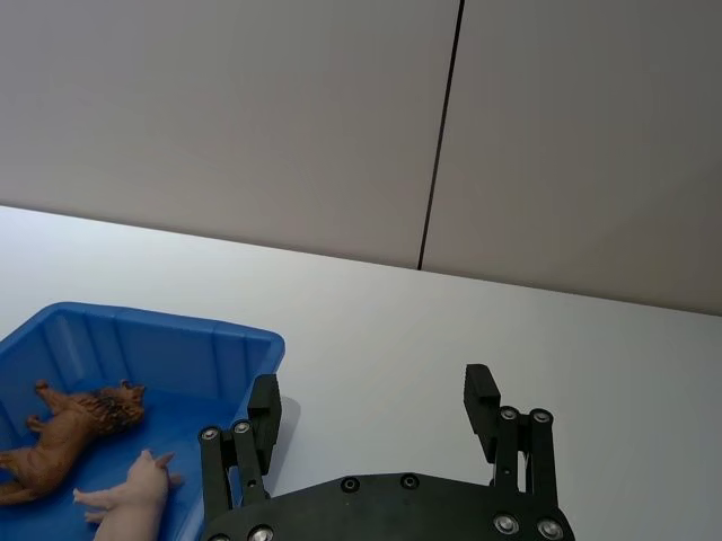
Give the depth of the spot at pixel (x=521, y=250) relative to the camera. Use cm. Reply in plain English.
The spot at pixel (x=521, y=250) lies at roughly 50.5 cm from the camera.
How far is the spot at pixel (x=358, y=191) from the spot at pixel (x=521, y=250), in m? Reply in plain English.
The spot at pixel (x=358, y=191) and the spot at pixel (x=521, y=250) are 0.198 m apart.
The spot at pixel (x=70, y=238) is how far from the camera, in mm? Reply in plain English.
Seen from the camera, the spot at pixel (x=70, y=238) lies at a depth of 537 mm.
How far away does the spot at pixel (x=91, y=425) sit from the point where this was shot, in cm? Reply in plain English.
The spot at pixel (x=91, y=425) has a depth from the camera of 28.8 cm.
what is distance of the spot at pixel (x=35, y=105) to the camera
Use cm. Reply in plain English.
The depth of the spot at pixel (x=35, y=105) is 52.5 cm.
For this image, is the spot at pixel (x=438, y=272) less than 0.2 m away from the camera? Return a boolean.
false
